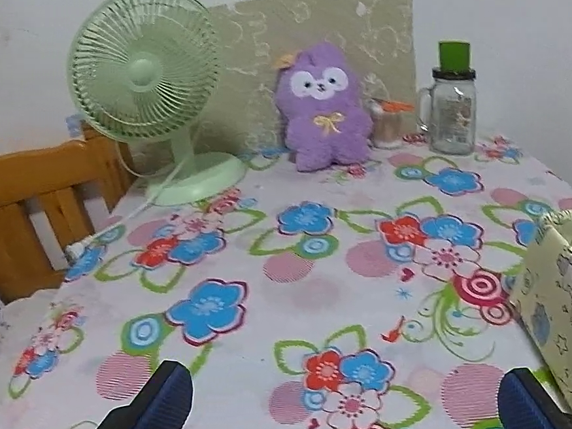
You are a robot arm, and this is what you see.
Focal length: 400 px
From the image, the width of the purple plush toy is estimated at 12.2 centimetres.
Ranking the purple plush toy and the wooden headboard by depth, the farther comes out as the wooden headboard.
The green desk fan sits 40.5 centimetres from the camera.
distance from the purple plush toy located at (318, 91) to the wooden headboard located at (9, 250) is roughly 77.6 centimetres
